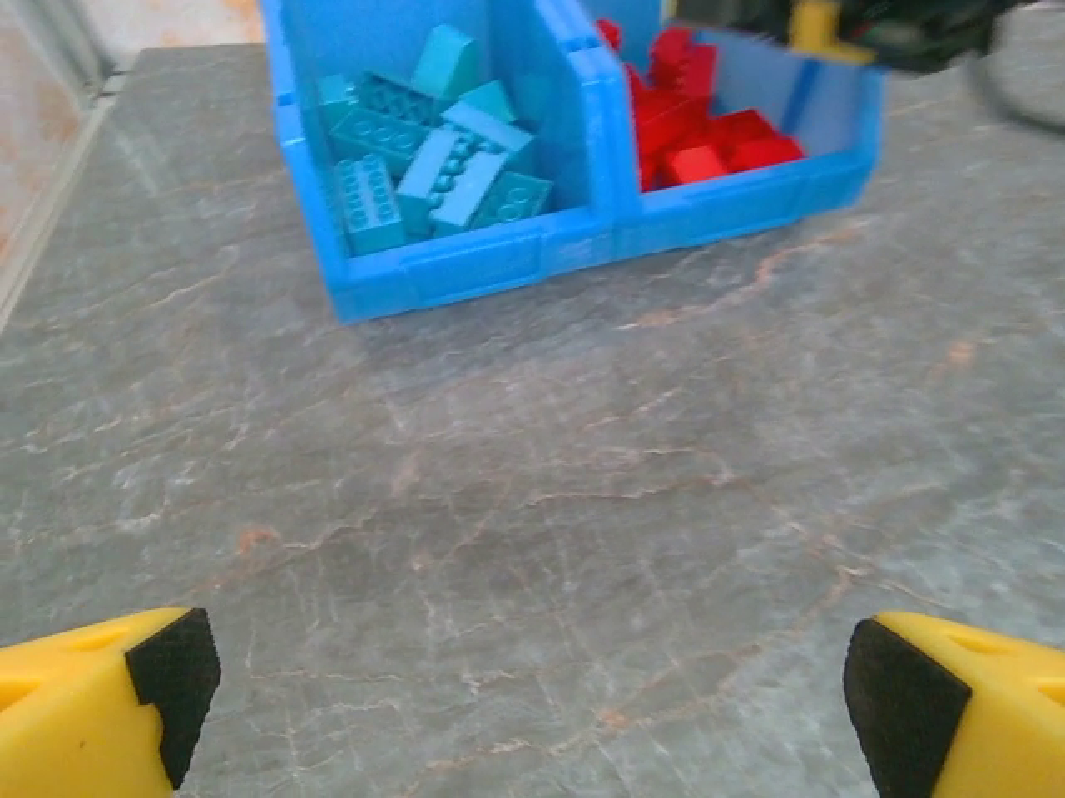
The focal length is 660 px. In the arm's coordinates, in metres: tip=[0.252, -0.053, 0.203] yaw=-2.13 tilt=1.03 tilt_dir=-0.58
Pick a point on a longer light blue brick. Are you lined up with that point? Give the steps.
Longer light blue brick: at (363, 132)
Spot straight below the gripper: (528, 759)
Gap right in the picture ≈ -0.107 m
Gap up in the picture ≈ 0.363 m
Picture right, in the arm's axes = (cos(yaw), sin(yaw)) = (cos(-2.13), sin(-2.13)) = (-0.531, -0.848)
Picture up, in the arm's axes = (-sin(yaw), cos(yaw)) = (0.848, -0.531)
Move = gap right × picture right + gap up × picture up = -0.107 × (-0.531, -0.848) + 0.363 × (0.848, -0.531) = (0.365, -0.102) m
Goal = tip + move = (0.252, -0.053) + (0.365, -0.102) = (0.617, -0.155) m
Distance to move = √(0.365² + (-0.102)²) = 0.379 m
Lined up (within 0.02 m)? 0.379 ≥ 0.02, so no
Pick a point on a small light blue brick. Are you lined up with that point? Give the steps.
Small light blue brick: at (501, 137)
Spot straight below the gripper: (528, 759)
Gap right in the picture ≈ -0.014 m
Gap up in the picture ≈ 0.337 m
Picture right, in the arm's axes = (cos(yaw), sin(yaw)) = (cos(-2.13), sin(-2.13)) = (-0.531, -0.848)
Picture up, in the arm's axes = (-sin(yaw), cos(yaw)) = (0.848, -0.531)
Move = gap right × picture right + gap up × picture up = -0.014 × (-0.531, -0.848) + 0.337 × (0.848, -0.531) = (0.293, -0.167) m
Goal = tip + move = (0.252, -0.053) + (0.293, -0.167) = (0.545, -0.220) m
Distance to move = √(0.293² + (-0.167)²) = 0.337 m
Lined up (within 0.02 m)? 0.337 ≥ 0.02, so no
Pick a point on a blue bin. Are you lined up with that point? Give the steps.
Blue bin: at (559, 73)
Spot straight below the gripper: (528, 759)
Gap right in the picture ≈ 0.018 m
Gap up in the picture ≈ 0.301 m
Picture right, in the arm's axes = (cos(yaw), sin(yaw)) = (cos(-2.13), sin(-2.13)) = (-0.531, -0.848)
Picture up, in the arm's axes = (-sin(yaw), cos(yaw)) = (0.848, -0.531)
Move = gap right × picture right + gap up × picture up = 0.018 × (-0.531, -0.848) + 0.301 × (0.848, -0.531) = (0.246, -0.175) m
Goal = tip + move = (0.252, -0.053) + (0.246, -0.175) = (0.498, -0.228) m
Distance to move = √(0.246² + (-0.175)²) = 0.302 m
Lined up (within 0.02 m)? 0.302 ≥ 0.02, so no
